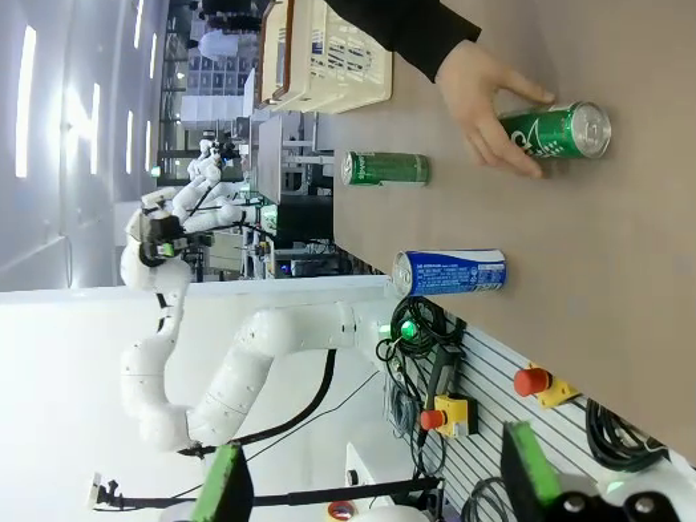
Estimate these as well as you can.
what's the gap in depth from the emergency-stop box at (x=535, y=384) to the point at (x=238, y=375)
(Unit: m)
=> 0.446 m
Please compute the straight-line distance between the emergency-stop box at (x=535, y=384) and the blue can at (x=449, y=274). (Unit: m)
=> 0.201 m
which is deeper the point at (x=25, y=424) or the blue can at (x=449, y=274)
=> the point at (x=25, y=424)
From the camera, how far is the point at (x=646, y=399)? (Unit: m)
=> 0.357 m
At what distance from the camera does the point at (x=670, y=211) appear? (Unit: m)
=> 0.334 m
